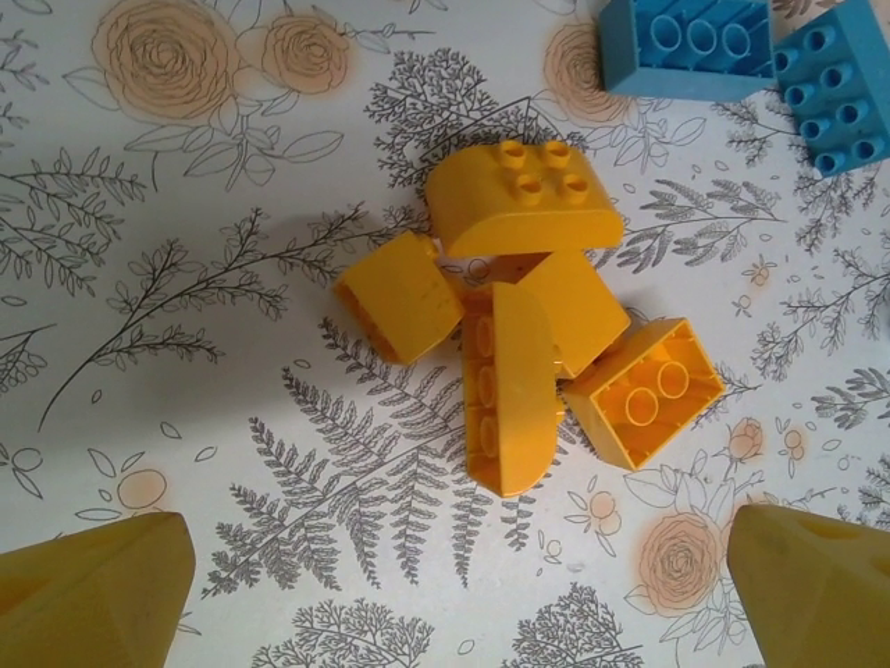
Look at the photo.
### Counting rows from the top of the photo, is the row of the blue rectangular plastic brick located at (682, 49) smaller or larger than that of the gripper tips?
Smaller

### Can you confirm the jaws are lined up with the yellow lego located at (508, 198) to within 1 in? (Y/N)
N

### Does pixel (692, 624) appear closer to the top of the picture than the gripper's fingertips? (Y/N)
N

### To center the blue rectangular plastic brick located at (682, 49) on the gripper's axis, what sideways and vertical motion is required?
84 mm right, then 80 mm up

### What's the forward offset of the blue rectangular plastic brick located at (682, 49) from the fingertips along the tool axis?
Around 155 mm

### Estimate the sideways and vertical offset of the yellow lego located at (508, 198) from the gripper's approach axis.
16 mm right, then 37 mm up

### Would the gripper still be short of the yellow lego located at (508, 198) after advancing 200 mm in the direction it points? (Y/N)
N

